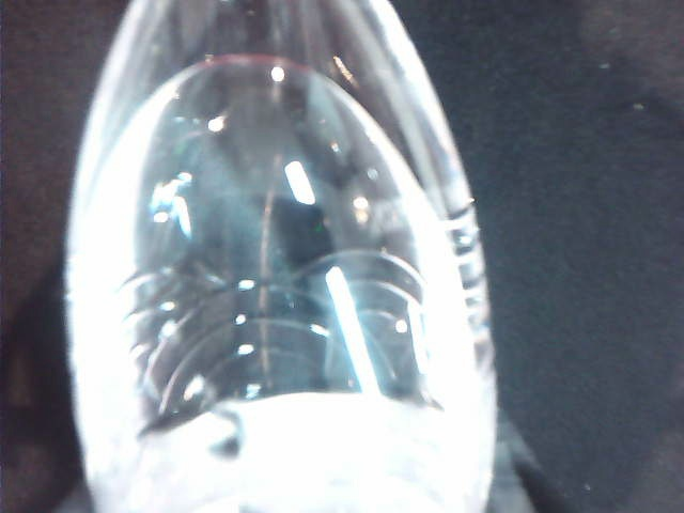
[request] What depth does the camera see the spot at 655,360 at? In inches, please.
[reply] Its depth is about 4.5 in.
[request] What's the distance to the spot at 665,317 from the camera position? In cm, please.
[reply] That's 11.1 cm.
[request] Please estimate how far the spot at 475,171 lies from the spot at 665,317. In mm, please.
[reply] About 56 mm.
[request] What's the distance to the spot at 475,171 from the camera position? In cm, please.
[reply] It's 10.2 cm away.
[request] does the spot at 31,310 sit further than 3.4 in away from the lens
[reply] Yes
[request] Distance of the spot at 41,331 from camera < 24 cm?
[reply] Yes
